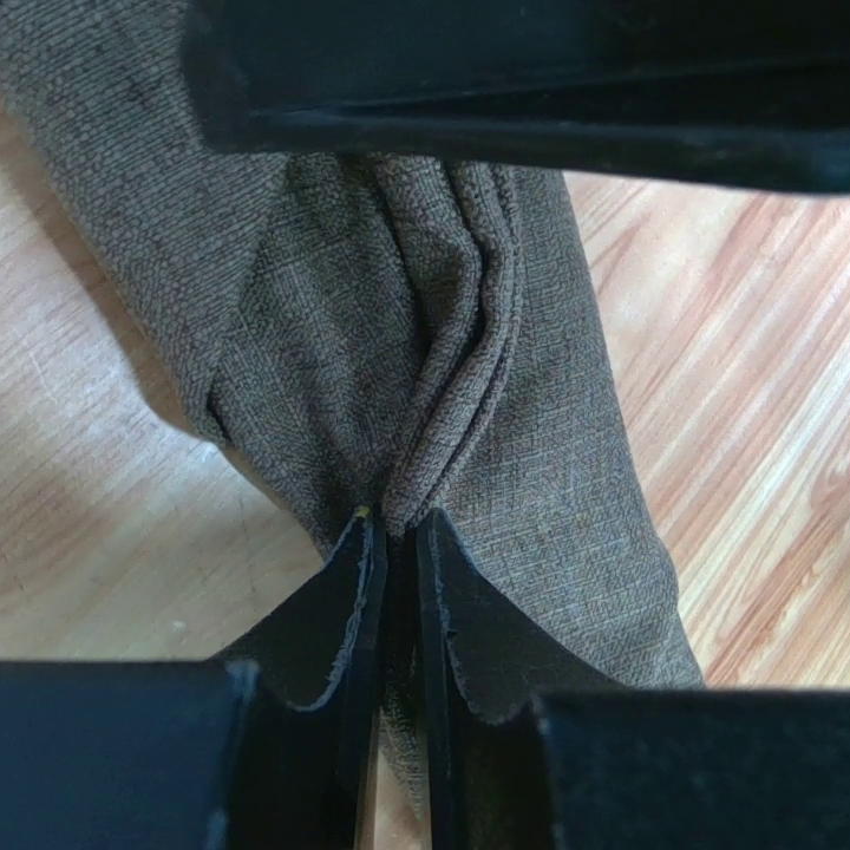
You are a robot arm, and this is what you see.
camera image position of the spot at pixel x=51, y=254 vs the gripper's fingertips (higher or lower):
higher
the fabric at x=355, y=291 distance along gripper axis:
3.1 cm
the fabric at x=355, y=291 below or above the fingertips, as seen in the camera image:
above
